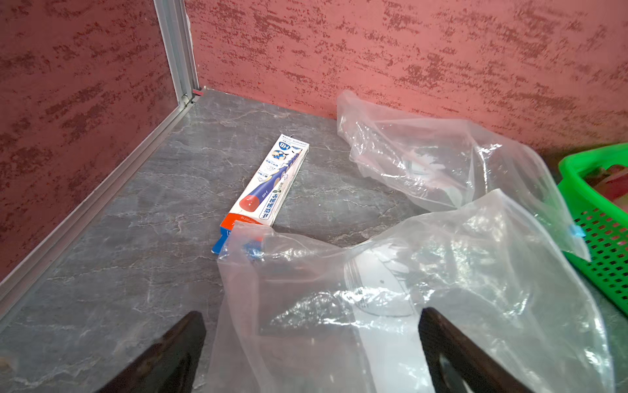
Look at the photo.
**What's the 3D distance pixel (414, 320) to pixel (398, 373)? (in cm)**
about 4.7 centimetres

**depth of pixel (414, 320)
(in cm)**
about 21.8 centimetres

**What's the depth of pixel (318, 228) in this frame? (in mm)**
about 277 millimetres

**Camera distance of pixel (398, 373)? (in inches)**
about 7.7 inches

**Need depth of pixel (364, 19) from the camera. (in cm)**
about 34.8 centimetres

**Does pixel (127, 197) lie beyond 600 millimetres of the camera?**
no

